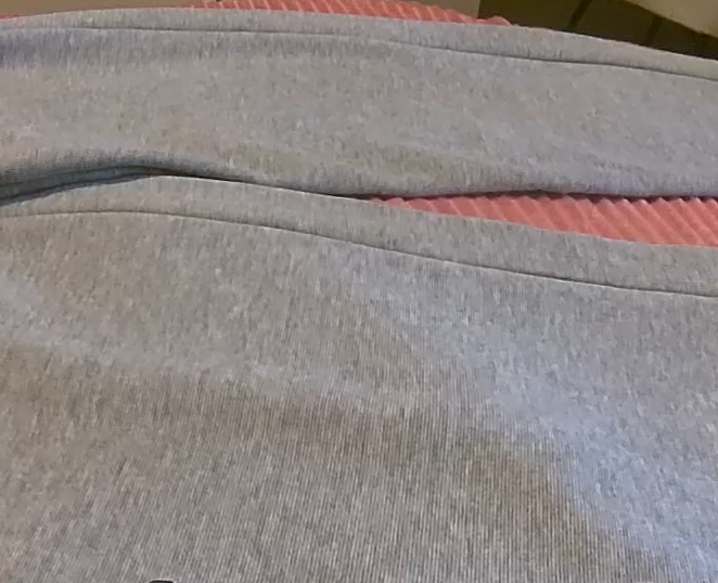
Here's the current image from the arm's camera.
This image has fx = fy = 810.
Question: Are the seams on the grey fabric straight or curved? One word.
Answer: Curved

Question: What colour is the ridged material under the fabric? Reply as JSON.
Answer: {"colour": "pink"}

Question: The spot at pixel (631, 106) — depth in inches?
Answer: 25 inches

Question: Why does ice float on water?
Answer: Ice floats because it is less dense than liquid water.

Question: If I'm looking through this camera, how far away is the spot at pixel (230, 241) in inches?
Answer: 16 inches

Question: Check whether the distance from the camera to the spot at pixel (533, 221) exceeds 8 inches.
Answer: yep

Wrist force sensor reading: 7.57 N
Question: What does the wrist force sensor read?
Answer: 7.57 N

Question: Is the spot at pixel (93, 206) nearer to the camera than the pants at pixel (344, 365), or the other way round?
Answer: the pants at pixel (344, 365)

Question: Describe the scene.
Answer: A large piece of heathered fabric with long stitched seams fills most of the view, and it looks like a pair of pants laid out. It rests on a ridged, textured surface that shows through a gap and along the top edge. A darker background is partly visible at the top right.

